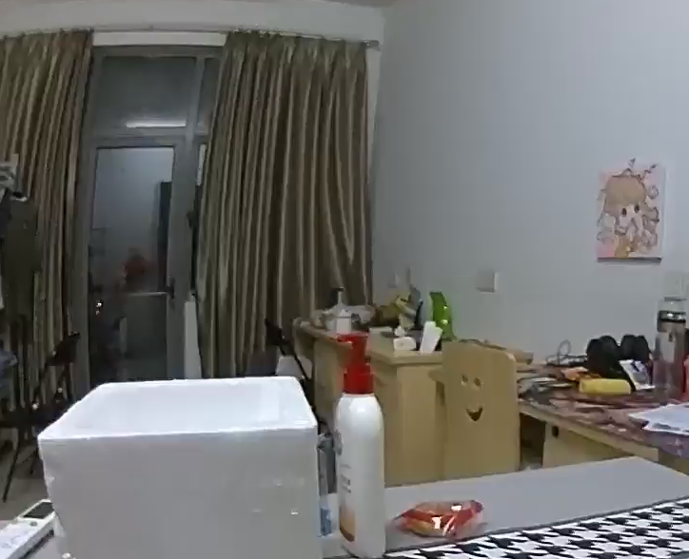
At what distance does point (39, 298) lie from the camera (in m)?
3.539

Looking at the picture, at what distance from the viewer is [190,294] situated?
4.019 meters

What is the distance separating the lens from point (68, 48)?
11.780 feet

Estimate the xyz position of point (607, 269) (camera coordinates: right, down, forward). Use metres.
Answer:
(0.846, -0.052, 1.777)

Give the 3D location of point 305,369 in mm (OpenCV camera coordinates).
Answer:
(-234, 510, 3385)

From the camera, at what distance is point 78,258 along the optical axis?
148.72 inches

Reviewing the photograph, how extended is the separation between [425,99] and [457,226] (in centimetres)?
97.3

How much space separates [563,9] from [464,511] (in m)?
2.196

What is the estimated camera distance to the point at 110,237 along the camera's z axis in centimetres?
390.2

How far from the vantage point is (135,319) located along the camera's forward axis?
3.937 m

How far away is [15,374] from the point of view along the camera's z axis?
3.382 meters

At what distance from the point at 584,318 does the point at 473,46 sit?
167.6cm

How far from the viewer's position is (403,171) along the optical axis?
143.58 inches

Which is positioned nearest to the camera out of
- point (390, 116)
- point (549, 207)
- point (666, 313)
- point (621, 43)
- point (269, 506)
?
point (269, 506)

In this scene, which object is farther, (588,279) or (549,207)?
(549,207)

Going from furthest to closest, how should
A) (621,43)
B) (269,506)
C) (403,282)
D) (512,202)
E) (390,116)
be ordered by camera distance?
(390,116) > (403,282) > (512,202) > (621,43) > (269,506)

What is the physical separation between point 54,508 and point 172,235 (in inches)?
152.36

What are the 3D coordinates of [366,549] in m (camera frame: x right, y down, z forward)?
(0.012, 0.234, 0.478)

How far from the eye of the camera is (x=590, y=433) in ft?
3.205

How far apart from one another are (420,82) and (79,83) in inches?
90.96

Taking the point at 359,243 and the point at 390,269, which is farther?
the point at 359,243

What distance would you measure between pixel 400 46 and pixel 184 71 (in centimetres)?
154.1

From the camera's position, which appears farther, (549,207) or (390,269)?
(390,269)
